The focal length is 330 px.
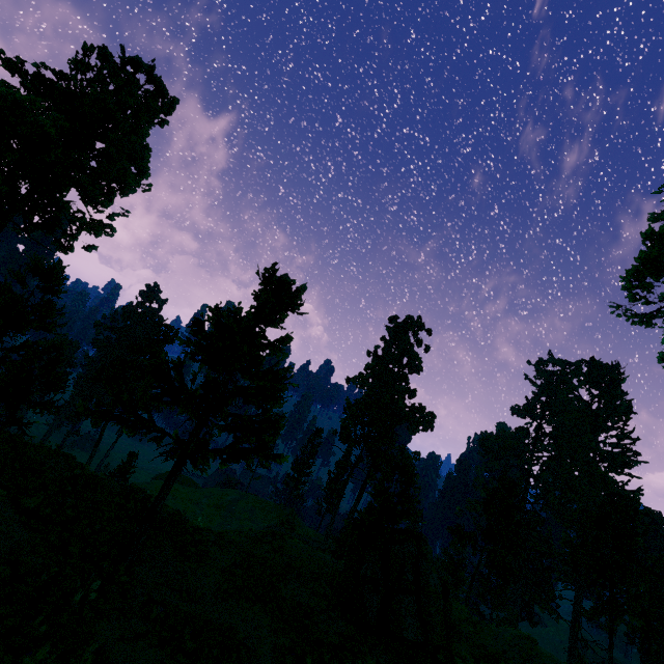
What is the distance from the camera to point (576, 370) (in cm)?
7169

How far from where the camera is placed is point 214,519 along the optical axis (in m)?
54.5

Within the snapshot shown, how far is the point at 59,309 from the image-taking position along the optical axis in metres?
12.5

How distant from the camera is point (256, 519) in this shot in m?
56.6

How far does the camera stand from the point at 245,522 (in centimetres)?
5469

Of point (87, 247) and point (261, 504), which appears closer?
point (87, 247)

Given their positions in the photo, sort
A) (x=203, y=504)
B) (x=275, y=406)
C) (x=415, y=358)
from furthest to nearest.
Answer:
(x=203, y=504) → (x=415, y=358) → (x=275, y=406)

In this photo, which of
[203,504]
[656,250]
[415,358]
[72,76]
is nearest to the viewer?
[656,250]

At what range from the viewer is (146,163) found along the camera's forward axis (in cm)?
2044

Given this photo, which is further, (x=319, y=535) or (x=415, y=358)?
(x=319, y=535)

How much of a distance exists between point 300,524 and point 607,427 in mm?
64059

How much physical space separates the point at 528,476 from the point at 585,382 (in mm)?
27800

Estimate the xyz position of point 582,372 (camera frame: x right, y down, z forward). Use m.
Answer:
(54.15, 8.86, 71.75)

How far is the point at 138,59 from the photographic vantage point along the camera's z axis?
71.2 feet

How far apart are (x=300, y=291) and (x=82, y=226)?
15.4 metres

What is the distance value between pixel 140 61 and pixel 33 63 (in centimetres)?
600

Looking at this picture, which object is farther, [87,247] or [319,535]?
[319,535]

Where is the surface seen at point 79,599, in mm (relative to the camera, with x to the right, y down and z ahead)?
(-6093, 6444, 8008)

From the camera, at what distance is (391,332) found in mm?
56562

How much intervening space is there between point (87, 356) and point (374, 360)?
194ft

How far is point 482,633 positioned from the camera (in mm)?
14664

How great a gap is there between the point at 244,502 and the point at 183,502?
1047 cm

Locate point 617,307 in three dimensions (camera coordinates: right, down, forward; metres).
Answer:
(15.27, -1.30, 17.73)
